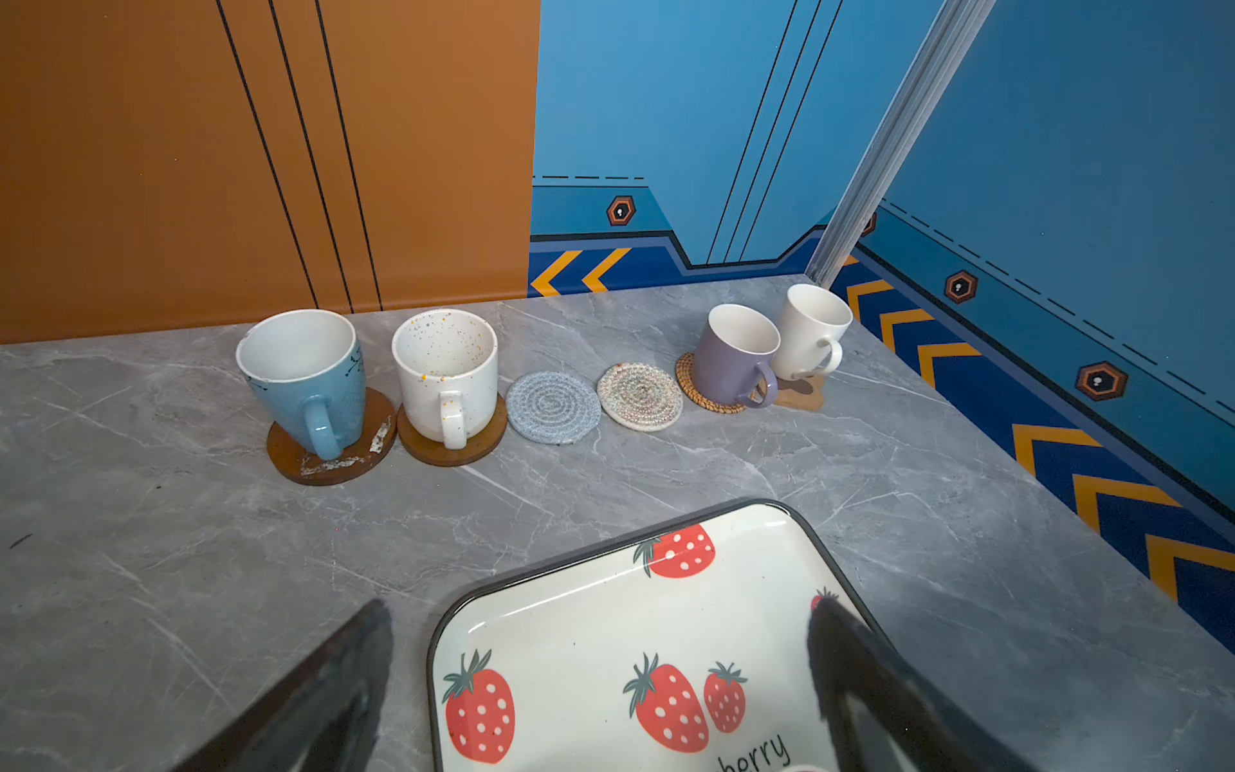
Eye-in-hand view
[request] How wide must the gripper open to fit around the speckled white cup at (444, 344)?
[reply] 8.0 cm
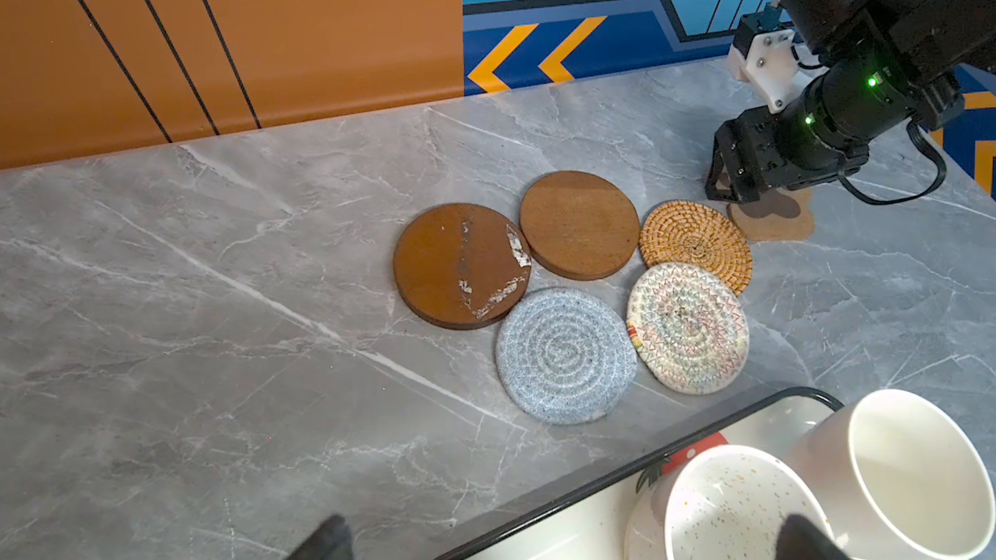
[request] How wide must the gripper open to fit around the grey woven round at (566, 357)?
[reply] 10.4 cm
